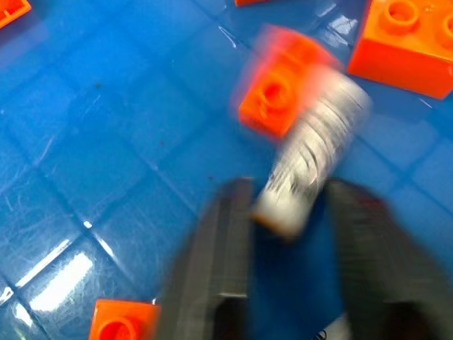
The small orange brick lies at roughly 11.0 centimetres from the camera.
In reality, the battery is 1.7 centimetres wide.
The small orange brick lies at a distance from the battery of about 2.2 centimetres.
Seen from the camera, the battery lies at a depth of 10.2 centimetres.
